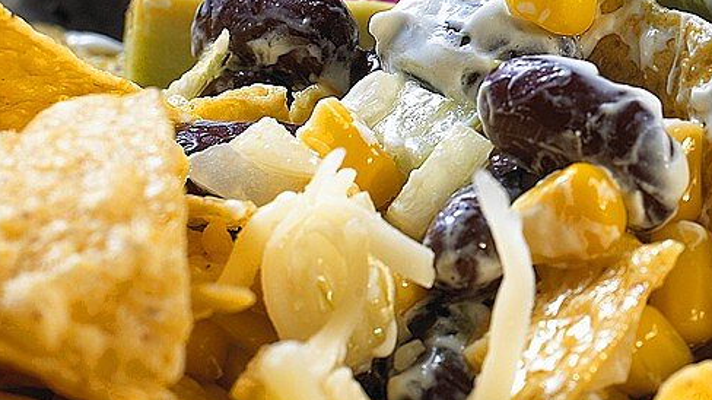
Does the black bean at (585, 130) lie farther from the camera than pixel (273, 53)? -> No
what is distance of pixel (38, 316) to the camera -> 19.1 centimeters
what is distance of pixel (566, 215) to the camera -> 21.0 centimeters
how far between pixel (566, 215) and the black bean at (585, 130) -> 0.7 centimeters
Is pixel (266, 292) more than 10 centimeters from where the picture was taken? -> Yes
